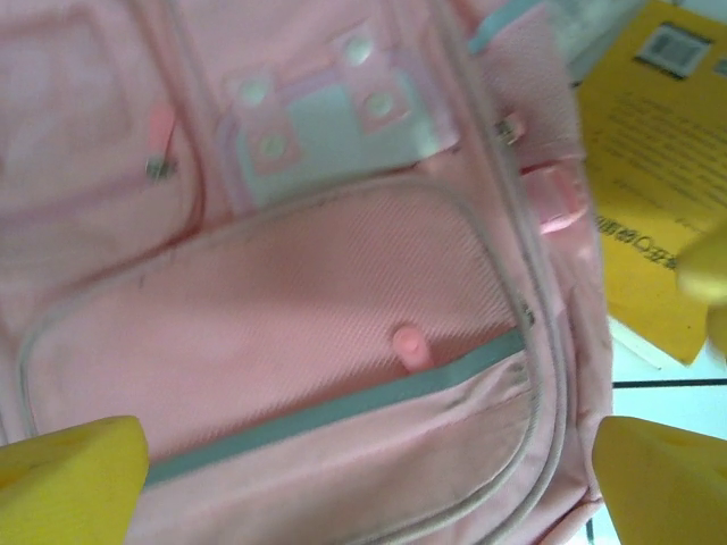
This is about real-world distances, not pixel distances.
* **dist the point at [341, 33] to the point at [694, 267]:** 19.4 centimeters.
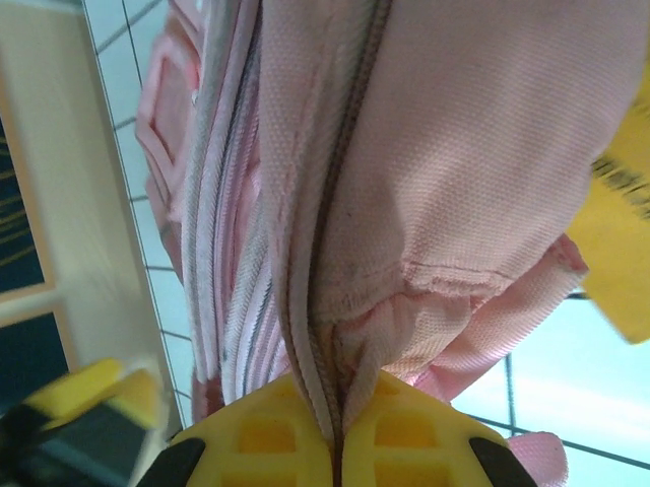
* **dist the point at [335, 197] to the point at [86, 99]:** 65.3 centimeters.
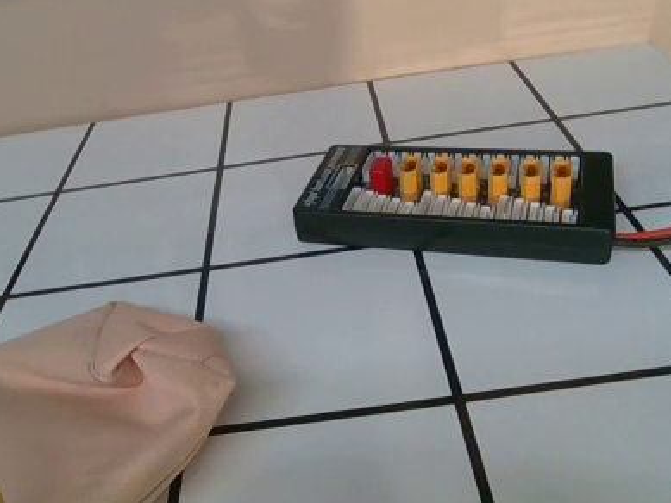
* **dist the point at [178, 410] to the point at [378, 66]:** 32.9 centimeters.
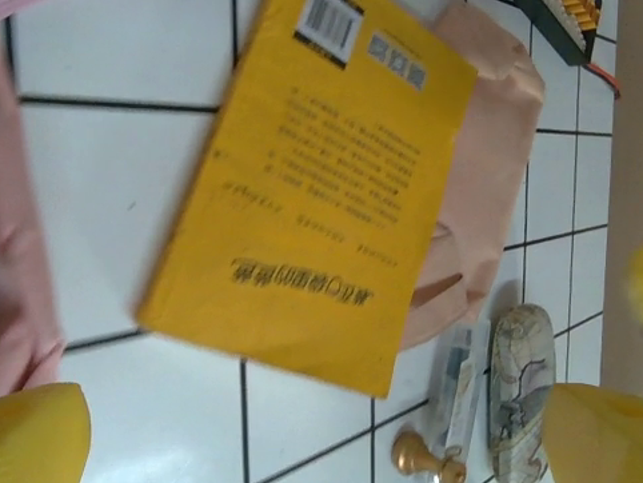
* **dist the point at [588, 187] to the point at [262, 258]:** 43.9 centimeters.
